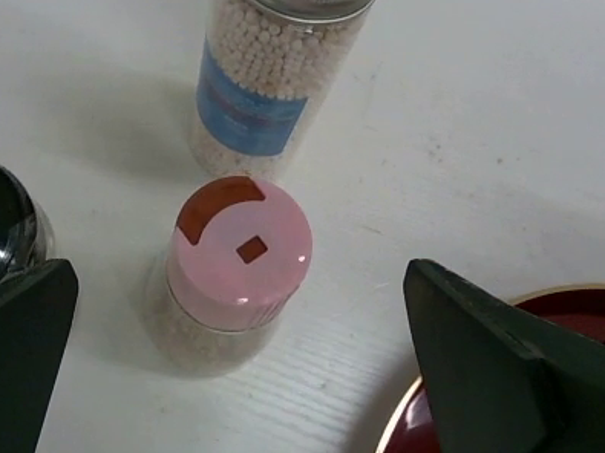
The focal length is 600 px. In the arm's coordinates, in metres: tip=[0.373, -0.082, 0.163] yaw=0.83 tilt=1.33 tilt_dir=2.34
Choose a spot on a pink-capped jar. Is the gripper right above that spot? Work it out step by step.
Pink-capped jar: pixel (228, 271)
Spot straight below the gripper: (175, 375)
Offset right in the image ≈ 0.005 m
Offset up in the image ≈ 0.014 m
Image right, in the arm's axes = (cos(yaw), sin(yaw)) = (cos(0.83), sin(0.83)) = (0.675, 0.738)
Image up, in the arm's axes = (-sin(yaw), cos(yaw)) = (-0.738, 0.675)
Move = offset right * image right + offset up * image up = 0.005 * (0.675, 0.738) + 0.014 * (-0.738, 0.675) = (-0.007, 0.013) m
Target = tip + move = (0.373, -0.082) + (-0.007, 0.013) = (0.366, -0.069) m
Length of the move = sqrt((-0.007)^2 + 0.013^2) = 0.015 m
Lined up (within 0.02 m)? 0.015 < 0.02, so yes
